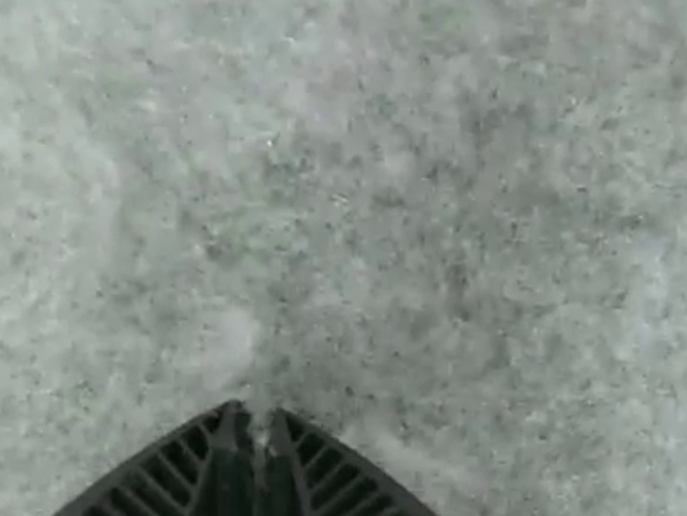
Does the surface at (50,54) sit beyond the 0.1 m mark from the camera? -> Yep
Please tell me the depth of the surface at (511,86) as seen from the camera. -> 16.2 cm
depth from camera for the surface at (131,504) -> 10.2 cm
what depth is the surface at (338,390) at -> 14.6 cm
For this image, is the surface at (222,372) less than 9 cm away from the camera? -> Nope
